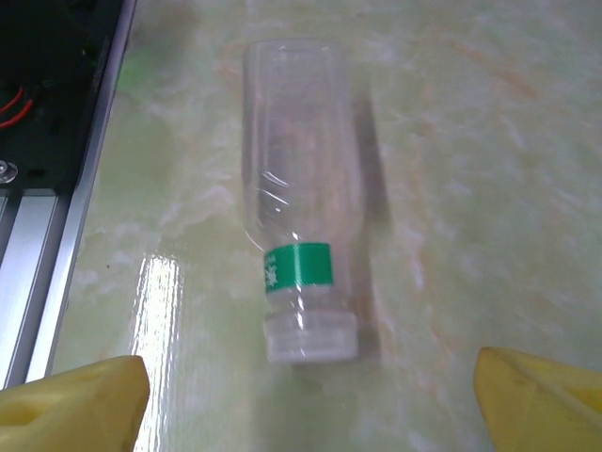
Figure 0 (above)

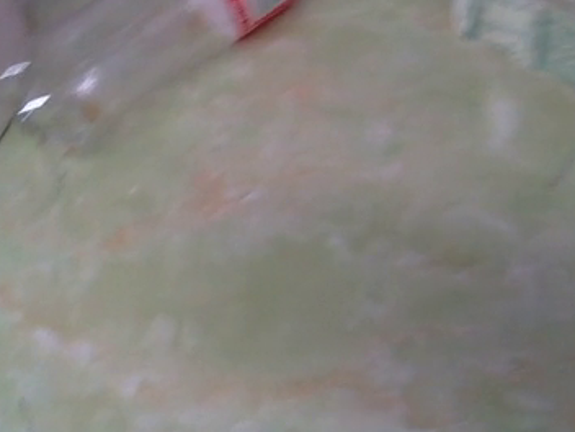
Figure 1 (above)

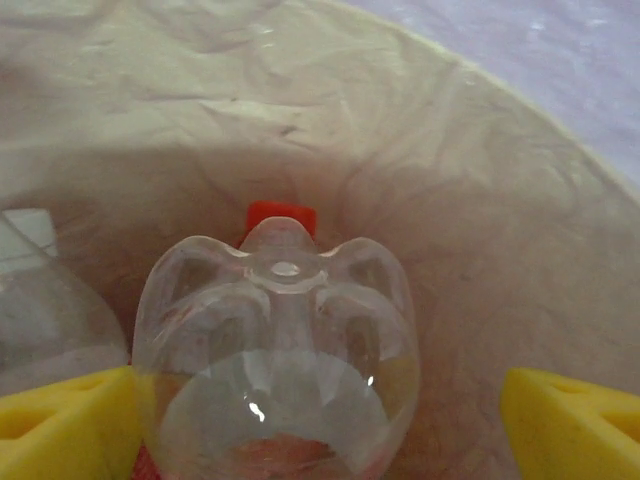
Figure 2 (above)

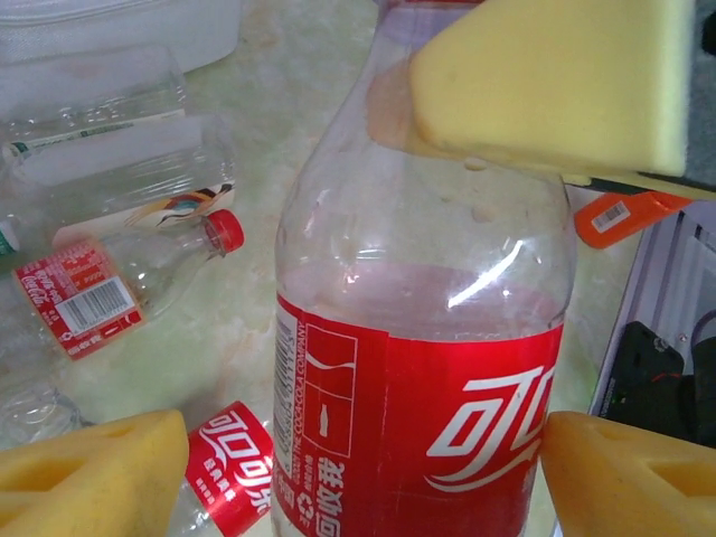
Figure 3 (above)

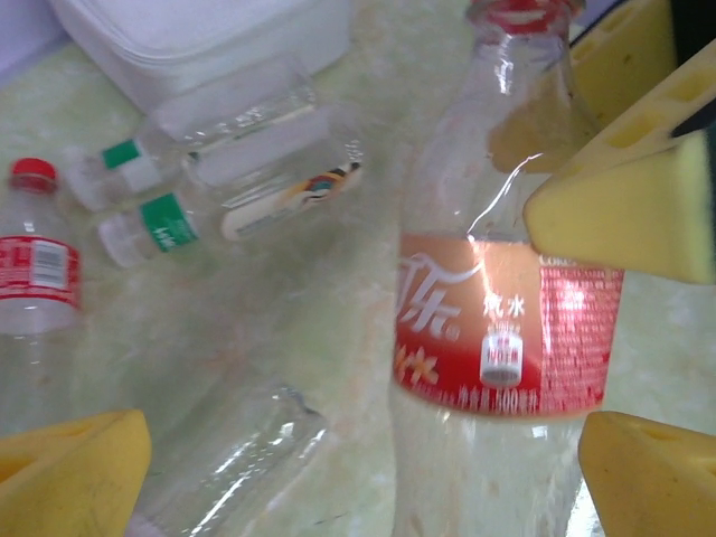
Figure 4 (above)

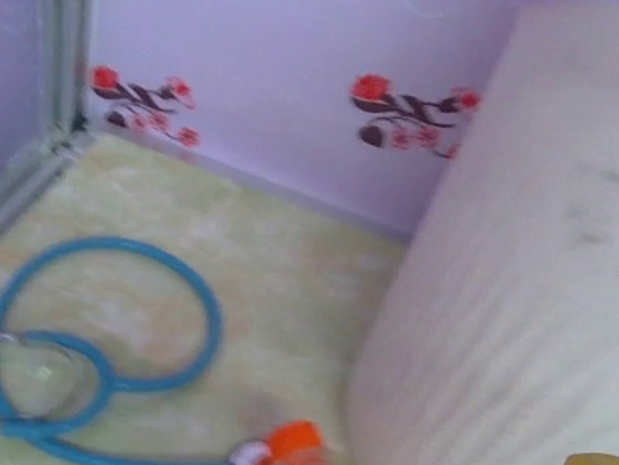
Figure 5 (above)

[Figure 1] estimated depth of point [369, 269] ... 11.0 in
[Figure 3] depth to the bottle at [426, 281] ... 2.8 in
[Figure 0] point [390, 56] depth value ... 10.5 in
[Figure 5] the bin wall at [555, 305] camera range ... 8.2 in
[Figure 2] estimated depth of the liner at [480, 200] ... 5.1 in
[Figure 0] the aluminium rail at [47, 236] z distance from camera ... 8.2 in
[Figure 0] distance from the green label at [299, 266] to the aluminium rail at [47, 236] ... 6.1 in
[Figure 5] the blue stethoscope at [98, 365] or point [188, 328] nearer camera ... the blue stethoscope at [98, 365]
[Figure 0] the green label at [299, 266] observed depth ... 6.1 in
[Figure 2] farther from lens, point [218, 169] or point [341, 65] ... point [218, 169]
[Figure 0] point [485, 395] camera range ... 3.5 in
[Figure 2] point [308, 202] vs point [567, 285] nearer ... point [567, 285]
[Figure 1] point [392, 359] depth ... 10.2 in
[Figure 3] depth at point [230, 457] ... 9.1 in
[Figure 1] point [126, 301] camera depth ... 11.7 in
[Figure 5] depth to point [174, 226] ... 18.4 in
